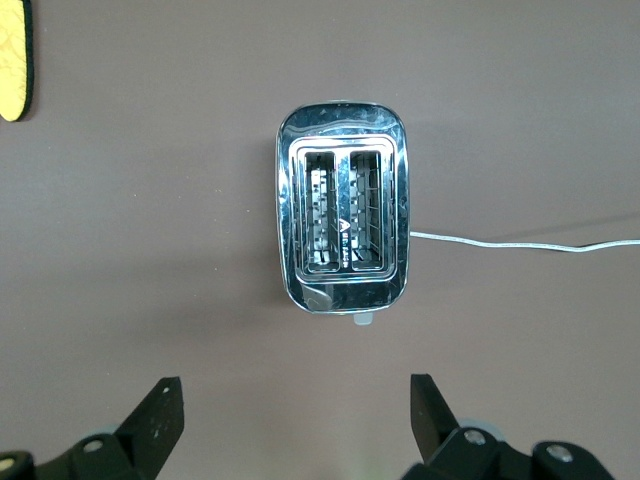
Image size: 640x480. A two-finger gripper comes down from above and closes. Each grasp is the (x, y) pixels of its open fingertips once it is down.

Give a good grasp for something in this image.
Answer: [[366, 225], [415, 222]]

